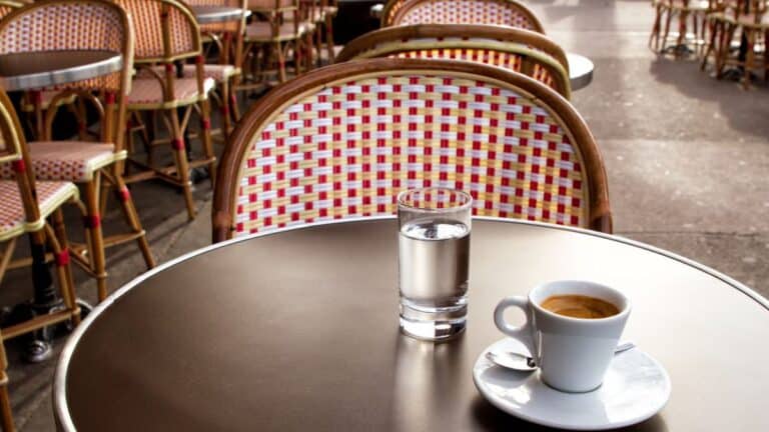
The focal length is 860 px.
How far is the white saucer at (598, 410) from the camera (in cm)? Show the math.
Edges: (472, 379), (670, 394)
True size parallel to the image plane ≈ 15.4 cm
Apparent size = √((670 - 472)² + (394 - 379)²) = 199 px
Distance = focal length × true size / apparent size = 860 × 15.4 / 199 = 66.6 cm
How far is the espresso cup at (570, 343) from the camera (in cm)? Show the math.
Edges: (493, 317), (628, 317)
True size parallel to the image plane ≈ 10.4 cm
Apparent size = 628 - 493 = 135 px
Distance = focal length × true size / apparent size = 860 × 10.4 / 135 = 66.3 cm
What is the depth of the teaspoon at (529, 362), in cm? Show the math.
Edges: (486, 354), (635, 346)
True size parallel to the image plane ≈ 12.5 cm
Apparent size = √((635 - 486)² + (354 - 346)²) = 149 px
Distance = focal length × true size / apparent size = 860 × 12.5 / 149 = 72.1 cm
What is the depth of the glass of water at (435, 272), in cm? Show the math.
Edges: (434, 186), (434, 340)
True size parallel to the image plane ≈ 14.2 cm
Apparent size = 340 - 186 = 154 px
Distance = focal length × true size / apparent size = 860 × 14.2 / 154 = 79.3 cm
